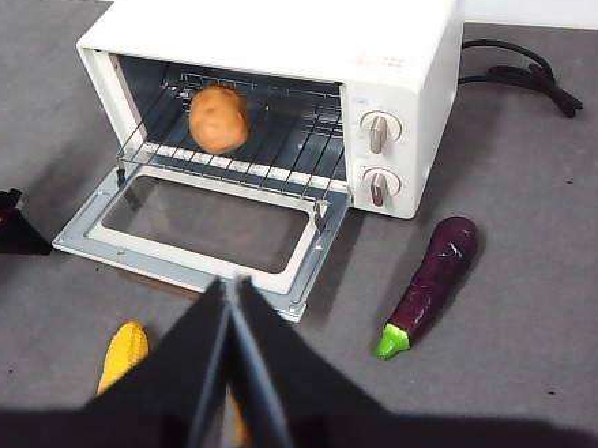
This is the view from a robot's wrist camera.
Input: Tell me the width of the eggplant in the real world.
[1] 70 millimeters [2] 138 millimeters [3] 36 millimeters
Output: 3
Input: In three-dimensional space, how far apart are the eggplant at (452,247) and the oven at (343,81)?
[1] 49 millimeters [2] 196 millimeters [3] 98 millimeters
Output: 2
Input: Let me know the length of the eggplant.
[1] 150 millimeters [2] 94 millimeters [3] 239 millimeters [4] 381 millimeters
Output: 1
Input: What distance separates the eggplant from the camera?
[1] 587 millimeters [2] 1022 millimeters
Output: 1
